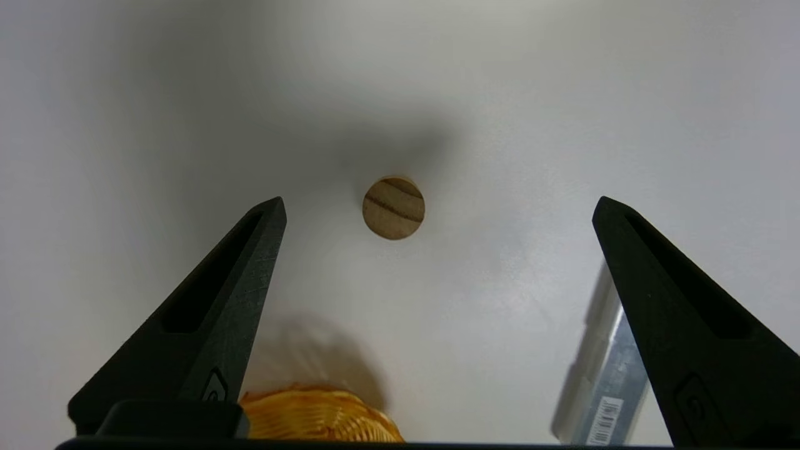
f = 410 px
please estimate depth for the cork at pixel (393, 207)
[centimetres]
21 cm

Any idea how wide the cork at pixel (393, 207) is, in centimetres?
3 cm

